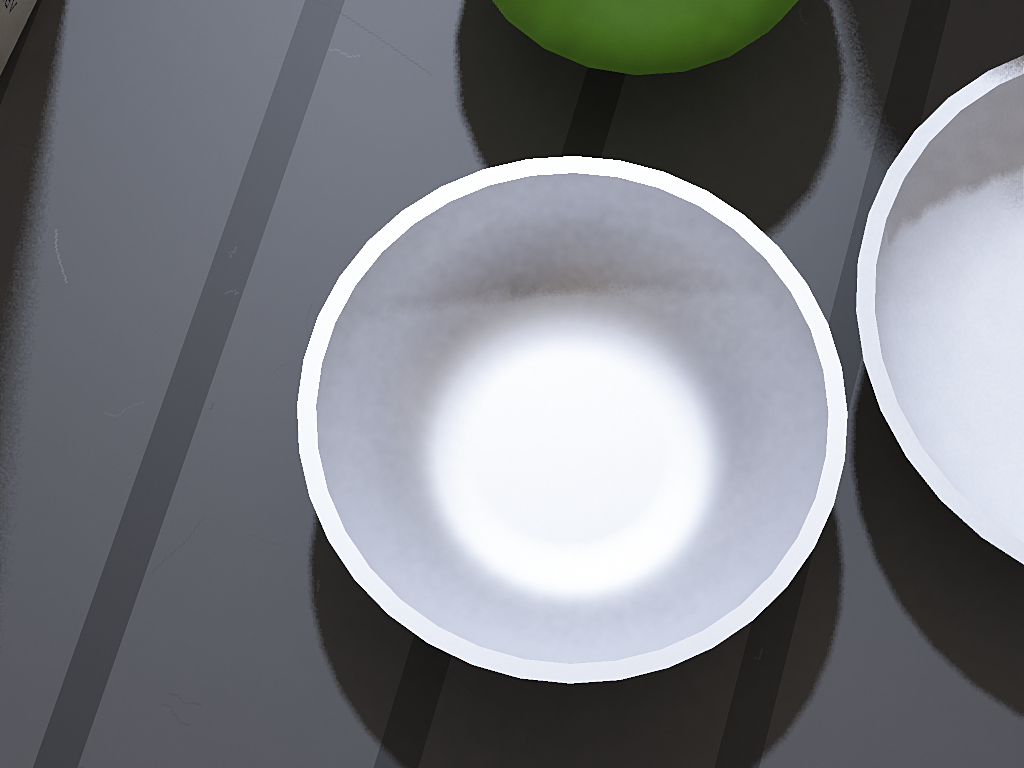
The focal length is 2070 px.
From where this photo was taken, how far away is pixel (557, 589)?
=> 0.342 m
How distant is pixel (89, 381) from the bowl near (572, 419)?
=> 0.084 m
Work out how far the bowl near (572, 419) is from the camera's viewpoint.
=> 0.352 m
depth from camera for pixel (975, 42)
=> 0.378 m
